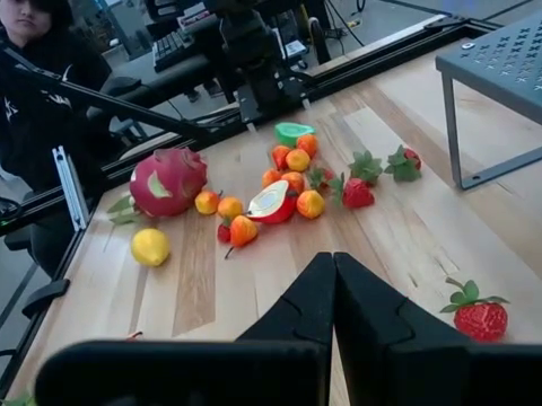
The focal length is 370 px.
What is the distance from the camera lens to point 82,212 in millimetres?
635

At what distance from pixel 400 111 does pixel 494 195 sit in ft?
0.753

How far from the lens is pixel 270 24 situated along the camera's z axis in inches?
24.83

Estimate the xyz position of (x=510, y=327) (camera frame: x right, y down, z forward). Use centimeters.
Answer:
(16.3, 8.5, 23.6)

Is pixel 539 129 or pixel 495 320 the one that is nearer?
pixel 495 320

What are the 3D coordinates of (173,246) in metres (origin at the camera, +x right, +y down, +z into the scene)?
(-0.124, 0.055, 0.479)

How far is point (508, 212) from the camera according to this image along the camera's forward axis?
0.308 meters

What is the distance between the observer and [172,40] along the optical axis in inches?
47.95

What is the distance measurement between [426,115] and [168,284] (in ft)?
1.284

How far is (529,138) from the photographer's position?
14.52 inches

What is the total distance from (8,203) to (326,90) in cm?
66.9

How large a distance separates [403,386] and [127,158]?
29.69 inches

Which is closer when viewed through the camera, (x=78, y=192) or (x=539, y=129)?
(x=539, y=129)

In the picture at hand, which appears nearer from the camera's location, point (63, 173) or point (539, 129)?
point (539, 129)

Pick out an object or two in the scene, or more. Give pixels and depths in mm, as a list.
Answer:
- person (40, 90): 610 mm

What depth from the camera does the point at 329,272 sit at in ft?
0.282

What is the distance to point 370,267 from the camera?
323 mm

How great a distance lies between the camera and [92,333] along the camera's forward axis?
0.410 m
